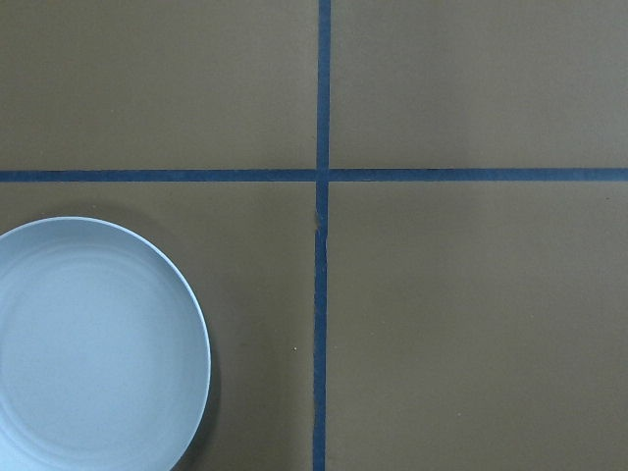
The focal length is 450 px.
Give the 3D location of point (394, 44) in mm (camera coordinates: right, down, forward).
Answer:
(66, -158, 377)

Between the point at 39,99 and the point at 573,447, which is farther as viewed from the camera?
the point at 39,99

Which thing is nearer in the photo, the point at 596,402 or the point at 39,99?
the point at 596,402

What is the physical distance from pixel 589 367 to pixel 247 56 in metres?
0.375

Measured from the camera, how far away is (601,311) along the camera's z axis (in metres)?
0.357

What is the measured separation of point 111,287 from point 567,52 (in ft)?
1.385

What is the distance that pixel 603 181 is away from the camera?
362 mm

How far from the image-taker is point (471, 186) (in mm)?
368

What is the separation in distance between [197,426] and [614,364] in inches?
12.90

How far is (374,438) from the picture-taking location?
0.363 m

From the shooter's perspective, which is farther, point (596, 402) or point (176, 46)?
point (176, 46)

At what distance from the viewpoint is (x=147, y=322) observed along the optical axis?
1.232 ft

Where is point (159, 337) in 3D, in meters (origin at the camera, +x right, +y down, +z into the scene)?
(-0.128, 0.085, 0.374)

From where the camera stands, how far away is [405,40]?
37.7 cm

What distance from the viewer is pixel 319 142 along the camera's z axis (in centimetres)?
37.7

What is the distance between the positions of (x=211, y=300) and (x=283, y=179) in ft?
0.386

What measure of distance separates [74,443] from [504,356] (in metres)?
0.359

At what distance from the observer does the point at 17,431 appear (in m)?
0.376

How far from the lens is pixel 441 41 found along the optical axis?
37.5 cm

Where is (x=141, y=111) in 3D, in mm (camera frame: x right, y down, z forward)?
(-149, -105, 389)

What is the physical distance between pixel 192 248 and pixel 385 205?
16.4 centimetres
